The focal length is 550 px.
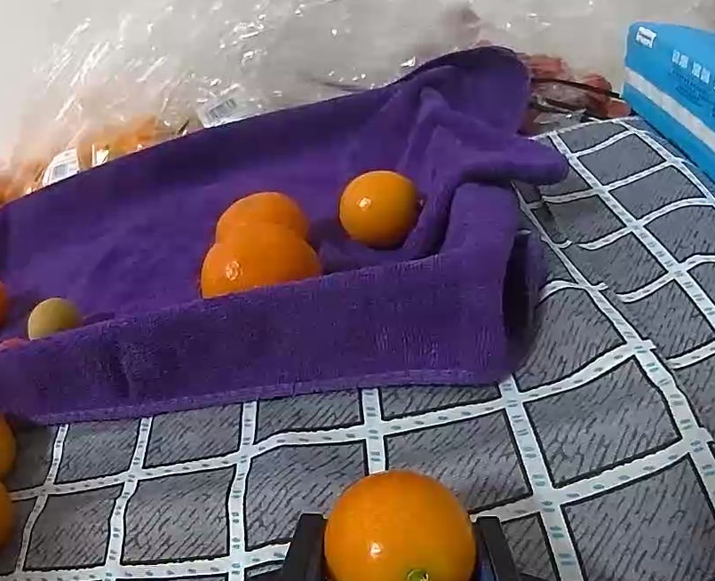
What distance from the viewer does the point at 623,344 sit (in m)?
0.15

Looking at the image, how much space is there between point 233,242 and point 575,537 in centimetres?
14.3

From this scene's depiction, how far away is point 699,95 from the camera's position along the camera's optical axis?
21.8 centimetres

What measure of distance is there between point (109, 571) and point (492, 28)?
0.41 metres

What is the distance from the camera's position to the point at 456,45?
348 millimetres

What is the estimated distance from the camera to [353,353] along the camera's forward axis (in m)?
0.17

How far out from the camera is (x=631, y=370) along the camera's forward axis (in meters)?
0.14

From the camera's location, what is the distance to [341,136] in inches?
12.73

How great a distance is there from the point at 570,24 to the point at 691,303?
28.8 cm

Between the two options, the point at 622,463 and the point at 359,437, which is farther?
the point at 359,437

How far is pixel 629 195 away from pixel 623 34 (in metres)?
0.22

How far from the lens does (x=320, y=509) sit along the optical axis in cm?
13.7

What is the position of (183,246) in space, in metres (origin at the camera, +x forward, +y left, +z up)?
(0.280, 0.091, 0.025)

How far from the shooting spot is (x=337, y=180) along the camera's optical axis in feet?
0.95

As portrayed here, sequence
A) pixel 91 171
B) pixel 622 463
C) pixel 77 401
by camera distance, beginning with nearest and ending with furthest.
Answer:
pixel 622 463
pixel 77 401
pixel 91 171

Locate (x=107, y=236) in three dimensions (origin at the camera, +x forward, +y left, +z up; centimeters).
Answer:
(32.5, 15.9, 3.9)

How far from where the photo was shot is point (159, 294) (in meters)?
0.25

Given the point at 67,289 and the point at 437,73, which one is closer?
the point at 67,289

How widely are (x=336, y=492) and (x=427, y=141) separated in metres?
0.18

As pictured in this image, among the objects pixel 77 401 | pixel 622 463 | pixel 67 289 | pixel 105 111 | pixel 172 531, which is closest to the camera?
pixel 622 463

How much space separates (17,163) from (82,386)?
1.286 ft

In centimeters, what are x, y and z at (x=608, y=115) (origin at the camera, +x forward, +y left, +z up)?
(32.5, -16.1, 12.3)

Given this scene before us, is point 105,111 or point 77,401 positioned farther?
point 105,111
